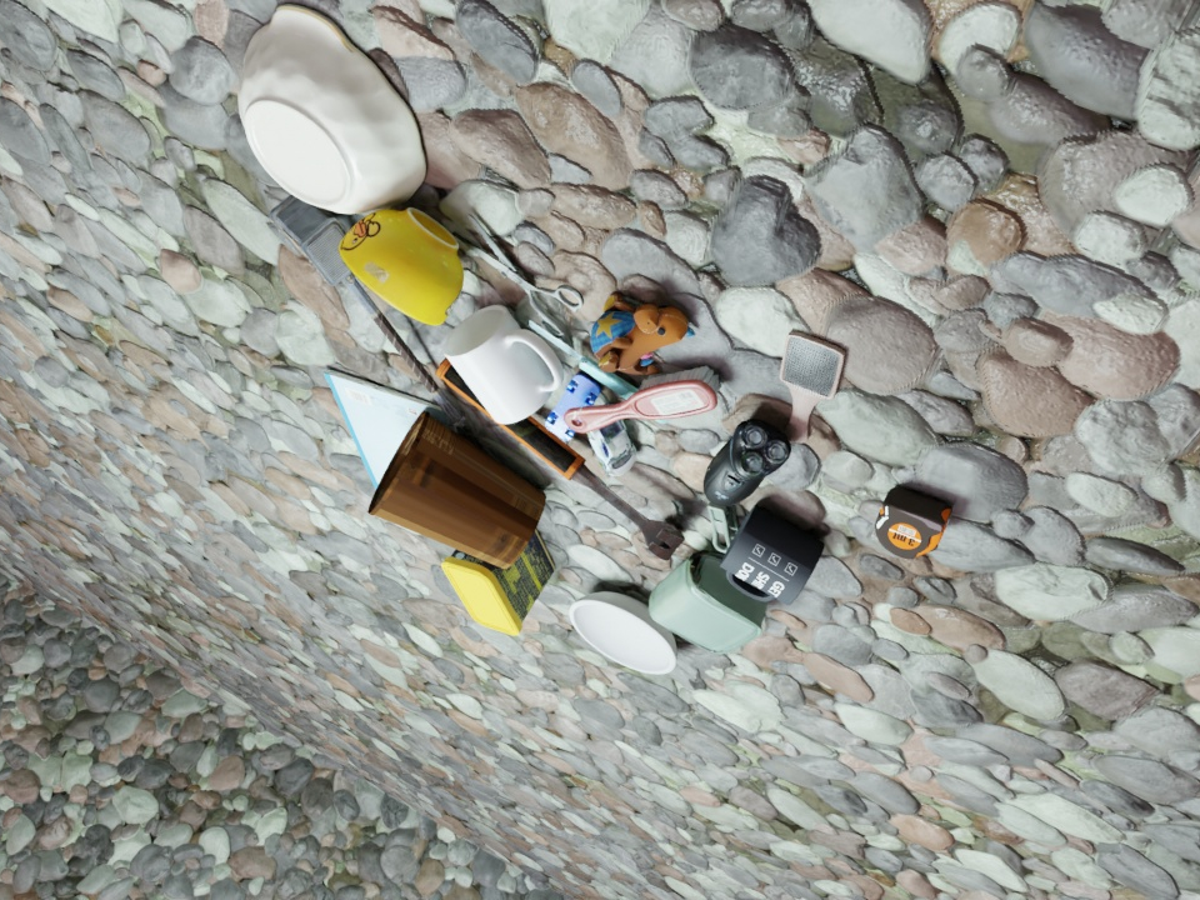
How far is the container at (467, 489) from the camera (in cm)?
130.9
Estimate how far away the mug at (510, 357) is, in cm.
109.9
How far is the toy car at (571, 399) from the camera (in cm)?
116.0
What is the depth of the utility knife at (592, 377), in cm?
108.4
